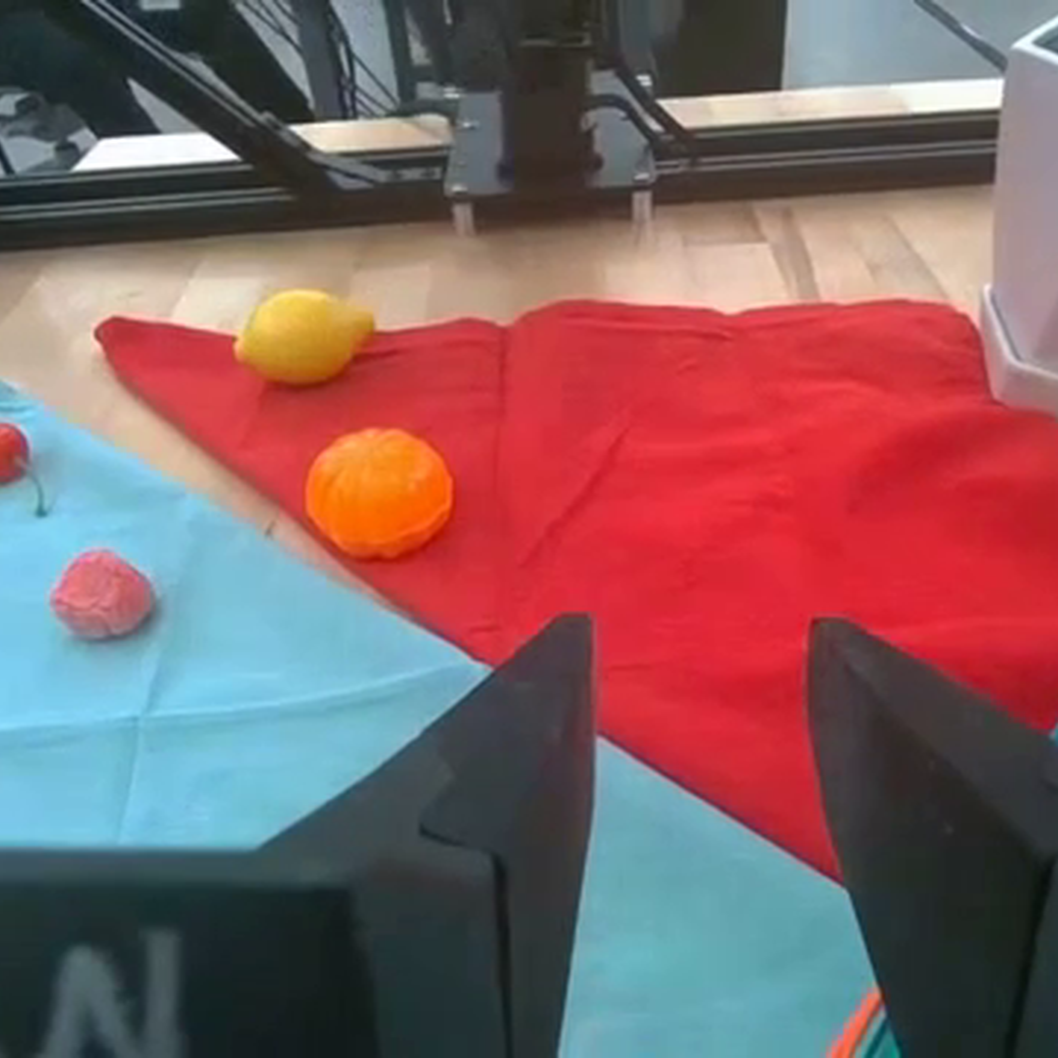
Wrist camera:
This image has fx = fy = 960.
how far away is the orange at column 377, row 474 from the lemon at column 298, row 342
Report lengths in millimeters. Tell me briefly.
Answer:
About 114 mm.
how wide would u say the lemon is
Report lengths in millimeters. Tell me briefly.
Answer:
46 mm or so.
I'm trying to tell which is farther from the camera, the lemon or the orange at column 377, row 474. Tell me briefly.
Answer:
The lemon is the more distant one.
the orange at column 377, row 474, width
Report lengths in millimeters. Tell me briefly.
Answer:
I'd put it at 53 mm.
